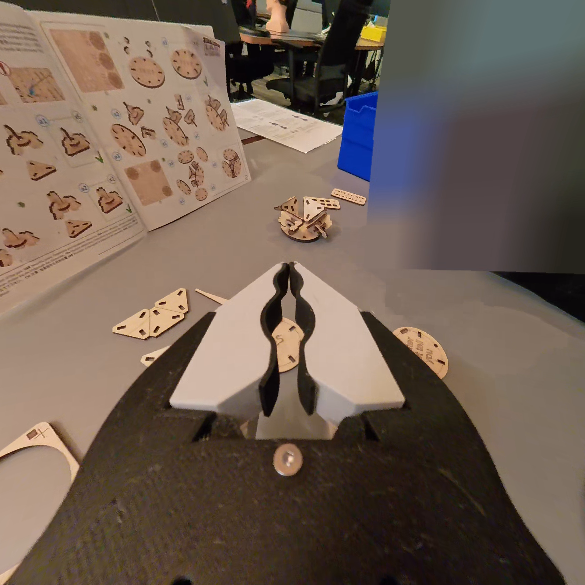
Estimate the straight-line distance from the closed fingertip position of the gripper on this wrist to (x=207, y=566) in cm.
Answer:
12.9

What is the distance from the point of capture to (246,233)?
300 mm

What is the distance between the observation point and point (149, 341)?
19.6 centimetres

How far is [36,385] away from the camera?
165 millimetres

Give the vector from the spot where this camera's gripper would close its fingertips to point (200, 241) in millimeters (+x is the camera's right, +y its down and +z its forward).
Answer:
(-104, -44, 127)

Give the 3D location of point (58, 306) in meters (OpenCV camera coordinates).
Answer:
(-0.195, 0.012, 0.205)

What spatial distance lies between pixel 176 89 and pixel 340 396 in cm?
34.9

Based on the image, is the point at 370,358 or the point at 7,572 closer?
the point at 370,358

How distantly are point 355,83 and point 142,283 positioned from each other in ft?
14.019

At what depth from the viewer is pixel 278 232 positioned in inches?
12.22

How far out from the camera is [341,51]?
5.842ft

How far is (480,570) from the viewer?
38mm

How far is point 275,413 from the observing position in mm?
175

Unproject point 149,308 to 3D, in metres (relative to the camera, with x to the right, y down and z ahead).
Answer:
(-0.125, 0.014, 0.215)

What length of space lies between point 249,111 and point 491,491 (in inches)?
29.31

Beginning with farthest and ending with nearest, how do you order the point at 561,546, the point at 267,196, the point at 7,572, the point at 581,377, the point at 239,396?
the point at 267,196, the point at 581,377, the point at 561,546, the point at 7,572, the point at 239,396

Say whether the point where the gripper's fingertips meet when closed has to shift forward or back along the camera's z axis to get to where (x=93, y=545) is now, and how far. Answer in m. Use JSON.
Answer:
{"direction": "back", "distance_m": 0.113}

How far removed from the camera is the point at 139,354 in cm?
18.8

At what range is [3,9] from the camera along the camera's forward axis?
0.161m

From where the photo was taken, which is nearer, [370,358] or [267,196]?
[370,358]

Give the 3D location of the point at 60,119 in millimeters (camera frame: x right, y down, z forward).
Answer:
(-185, -138, 196)

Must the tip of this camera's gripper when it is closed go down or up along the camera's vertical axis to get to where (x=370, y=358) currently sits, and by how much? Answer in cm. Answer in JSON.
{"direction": "down", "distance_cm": 3.5}

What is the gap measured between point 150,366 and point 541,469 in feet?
0.857

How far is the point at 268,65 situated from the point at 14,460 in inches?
115.58

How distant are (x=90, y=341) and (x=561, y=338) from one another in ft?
1.448

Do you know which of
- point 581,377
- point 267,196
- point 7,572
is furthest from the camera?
point 267,196

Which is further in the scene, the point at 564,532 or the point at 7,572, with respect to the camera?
the point at 564,532
